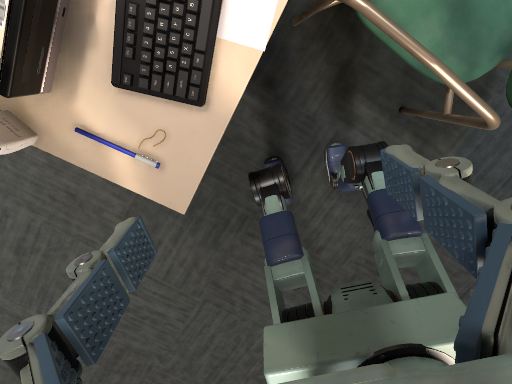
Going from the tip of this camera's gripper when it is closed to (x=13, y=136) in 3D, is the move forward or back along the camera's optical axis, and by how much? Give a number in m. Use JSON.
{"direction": "forward", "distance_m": 0.328}

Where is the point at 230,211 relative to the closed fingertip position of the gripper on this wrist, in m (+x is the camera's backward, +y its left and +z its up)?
(-1.235, 0.112, -0.076)

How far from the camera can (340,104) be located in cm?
123.5

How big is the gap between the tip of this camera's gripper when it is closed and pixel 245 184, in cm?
119.0

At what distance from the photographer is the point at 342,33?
114.6 centimetres

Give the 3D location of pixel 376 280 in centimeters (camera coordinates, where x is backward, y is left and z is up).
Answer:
(-152.3, -56.2, -41.3)

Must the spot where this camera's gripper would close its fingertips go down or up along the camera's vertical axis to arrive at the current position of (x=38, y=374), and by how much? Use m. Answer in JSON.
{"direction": "down", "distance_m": 0.041}

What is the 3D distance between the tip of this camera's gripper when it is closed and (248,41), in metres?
0.393

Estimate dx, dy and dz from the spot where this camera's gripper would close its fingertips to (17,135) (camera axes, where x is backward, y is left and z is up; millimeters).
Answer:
(-335, 372, 96)

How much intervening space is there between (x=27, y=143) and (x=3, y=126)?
40 millimetres

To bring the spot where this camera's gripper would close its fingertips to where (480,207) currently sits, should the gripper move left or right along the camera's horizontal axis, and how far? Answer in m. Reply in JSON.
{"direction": "right", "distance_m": 0.067}

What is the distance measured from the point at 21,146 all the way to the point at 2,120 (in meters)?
0.046

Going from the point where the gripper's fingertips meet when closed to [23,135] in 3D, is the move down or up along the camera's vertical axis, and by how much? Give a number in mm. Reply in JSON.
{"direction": "up", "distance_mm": 97}

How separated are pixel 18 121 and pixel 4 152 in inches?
2.85

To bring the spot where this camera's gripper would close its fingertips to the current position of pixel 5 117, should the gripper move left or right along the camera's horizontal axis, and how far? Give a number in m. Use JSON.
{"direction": "left", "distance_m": 0.396}

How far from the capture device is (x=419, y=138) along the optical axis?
1.277 meters

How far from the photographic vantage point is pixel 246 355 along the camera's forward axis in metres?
1.707

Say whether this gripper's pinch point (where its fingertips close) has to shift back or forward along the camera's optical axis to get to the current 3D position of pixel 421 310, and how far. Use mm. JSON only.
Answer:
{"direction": "forward", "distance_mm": 259}

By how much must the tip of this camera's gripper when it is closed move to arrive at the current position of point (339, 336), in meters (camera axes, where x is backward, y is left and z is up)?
(-0.254, -0.106, -0.179)

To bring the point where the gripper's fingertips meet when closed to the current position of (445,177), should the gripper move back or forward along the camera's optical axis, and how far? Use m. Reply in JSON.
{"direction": "back", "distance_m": 0.051}
